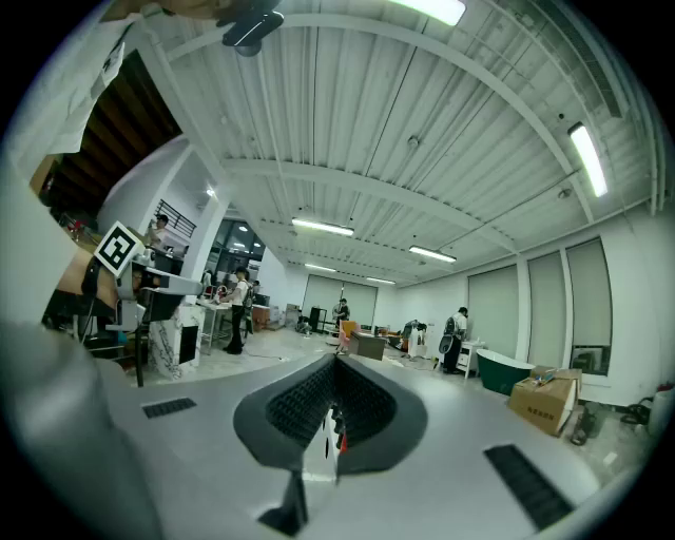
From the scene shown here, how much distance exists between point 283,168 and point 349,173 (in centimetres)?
92.4

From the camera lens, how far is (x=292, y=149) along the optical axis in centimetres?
171.0

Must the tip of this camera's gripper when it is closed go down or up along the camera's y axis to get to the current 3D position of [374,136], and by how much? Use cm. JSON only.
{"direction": "up", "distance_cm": 156.6}

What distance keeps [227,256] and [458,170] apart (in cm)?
639.6

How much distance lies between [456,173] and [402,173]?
0.700m

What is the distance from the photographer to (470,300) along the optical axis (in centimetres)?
364.4

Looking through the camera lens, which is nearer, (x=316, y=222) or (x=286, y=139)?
(x=286, y=139)

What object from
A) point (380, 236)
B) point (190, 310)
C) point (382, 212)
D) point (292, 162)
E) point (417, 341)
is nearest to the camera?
point (190, 310)

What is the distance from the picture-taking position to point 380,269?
556.7cm

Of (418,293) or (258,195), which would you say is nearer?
(258,195)

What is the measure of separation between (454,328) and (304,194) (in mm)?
4231

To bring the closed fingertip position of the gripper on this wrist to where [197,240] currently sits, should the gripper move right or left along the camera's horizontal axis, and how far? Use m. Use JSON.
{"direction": "left", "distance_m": 2.100}

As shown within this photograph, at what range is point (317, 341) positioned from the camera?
5.169 m

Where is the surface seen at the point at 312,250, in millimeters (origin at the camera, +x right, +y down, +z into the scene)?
(-794, -801, 5155)

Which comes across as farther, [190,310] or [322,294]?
[322,294]

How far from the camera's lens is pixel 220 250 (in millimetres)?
4939

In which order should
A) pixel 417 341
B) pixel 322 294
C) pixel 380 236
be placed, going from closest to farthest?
pixel 380 236
pixel 417 341
pixel 322 294

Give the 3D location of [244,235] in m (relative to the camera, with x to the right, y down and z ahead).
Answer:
(-3.273, -1.387, 5.093)

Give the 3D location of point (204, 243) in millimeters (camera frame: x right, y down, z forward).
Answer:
(-2000, -481, 1975)

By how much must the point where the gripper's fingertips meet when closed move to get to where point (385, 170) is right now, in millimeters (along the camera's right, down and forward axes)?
(645, -1429, 1723)

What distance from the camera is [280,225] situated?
3.838 metres

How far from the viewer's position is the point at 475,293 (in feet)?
11.590

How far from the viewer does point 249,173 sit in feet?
6.457

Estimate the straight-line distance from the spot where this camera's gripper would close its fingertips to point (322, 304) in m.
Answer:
5.557

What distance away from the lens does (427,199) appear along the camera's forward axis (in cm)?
207.2

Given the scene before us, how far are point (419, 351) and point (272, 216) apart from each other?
570.4 cm

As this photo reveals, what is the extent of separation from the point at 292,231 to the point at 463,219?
363.3 centimetres
